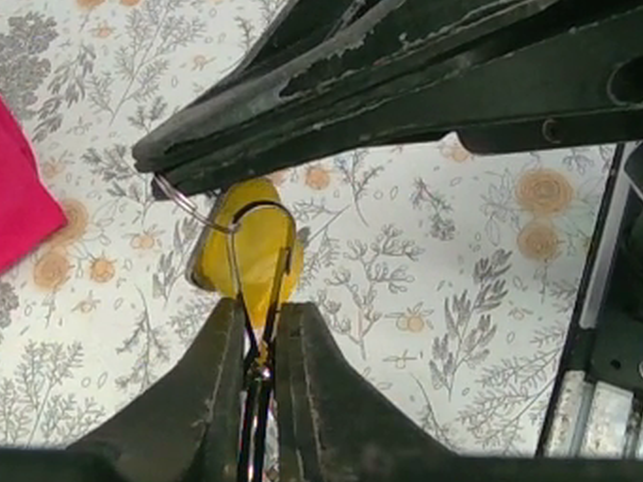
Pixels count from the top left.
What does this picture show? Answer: Dark gripper jaws reach toward a yellow object and a metal ring above a floral-patterned surface.
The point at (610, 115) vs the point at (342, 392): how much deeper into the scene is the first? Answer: 50 millimeters
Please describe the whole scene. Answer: A pale surface printed with grey plants and orange flowers fills the background, with something bright pink at the left edge. Dark gripper jaws come up from the bottom near a yellow object and a thin metal ring, and a worn, dark green mechanical part reaches in from the top right. More dark equipment with some pale pieces is visible along the right edge.
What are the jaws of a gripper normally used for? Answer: Grasping and holding objects.
